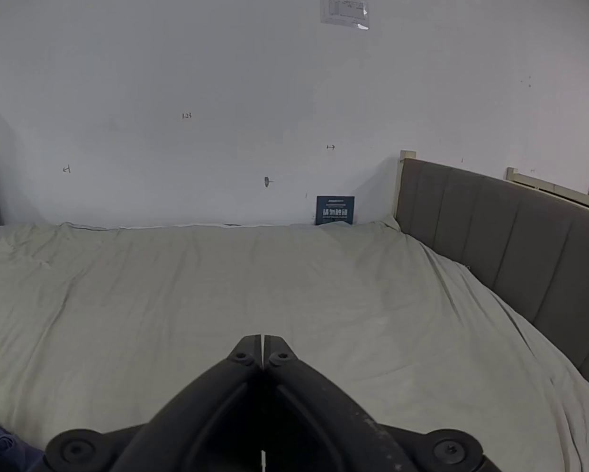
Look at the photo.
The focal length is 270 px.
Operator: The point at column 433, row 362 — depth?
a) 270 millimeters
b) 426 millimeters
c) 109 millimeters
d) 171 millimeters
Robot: b
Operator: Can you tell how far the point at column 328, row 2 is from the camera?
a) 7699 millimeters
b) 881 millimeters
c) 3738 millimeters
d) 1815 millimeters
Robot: b
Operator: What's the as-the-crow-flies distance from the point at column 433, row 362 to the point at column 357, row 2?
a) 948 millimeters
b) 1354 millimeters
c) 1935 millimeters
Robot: b
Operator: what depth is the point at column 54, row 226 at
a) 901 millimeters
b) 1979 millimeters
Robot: a
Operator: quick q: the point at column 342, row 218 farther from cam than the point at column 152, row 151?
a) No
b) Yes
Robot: b
